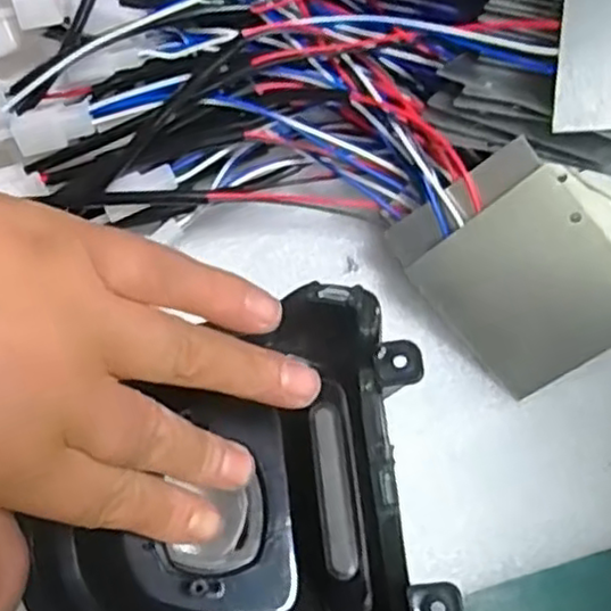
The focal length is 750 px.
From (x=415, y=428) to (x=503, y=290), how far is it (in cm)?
6.1

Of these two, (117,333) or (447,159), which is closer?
(117,333)

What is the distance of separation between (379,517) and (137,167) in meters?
0.157

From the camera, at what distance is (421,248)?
29.2 cm

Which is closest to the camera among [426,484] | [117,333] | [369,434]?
[117,333]

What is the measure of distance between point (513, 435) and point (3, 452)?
0.195 metres

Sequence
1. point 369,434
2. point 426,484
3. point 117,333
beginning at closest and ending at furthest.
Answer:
point 117,333 → point 369,434 → point 426,484

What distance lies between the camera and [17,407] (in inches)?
7.19

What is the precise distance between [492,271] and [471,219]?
0.021m

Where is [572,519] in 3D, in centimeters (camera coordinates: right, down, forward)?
(10.0, 8.2, 28.7)

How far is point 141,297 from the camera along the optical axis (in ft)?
0.663

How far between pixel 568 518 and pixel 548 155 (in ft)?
0.435

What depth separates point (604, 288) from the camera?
0.279 metres

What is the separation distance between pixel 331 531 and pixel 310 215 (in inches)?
5.59

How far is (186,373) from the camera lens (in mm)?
209

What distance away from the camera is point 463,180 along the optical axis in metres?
0.283

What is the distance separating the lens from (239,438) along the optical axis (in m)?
0.254

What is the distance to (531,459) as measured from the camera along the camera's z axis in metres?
0.294

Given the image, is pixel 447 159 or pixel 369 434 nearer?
pixel 369 434

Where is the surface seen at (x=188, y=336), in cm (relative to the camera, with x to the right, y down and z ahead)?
(-3.3, 0.9, 21.0)

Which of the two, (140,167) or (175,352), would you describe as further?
(140,167)

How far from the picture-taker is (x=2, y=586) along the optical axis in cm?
20.0

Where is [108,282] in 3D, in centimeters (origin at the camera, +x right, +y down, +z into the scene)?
(-5.2, -0.6, 19.7)
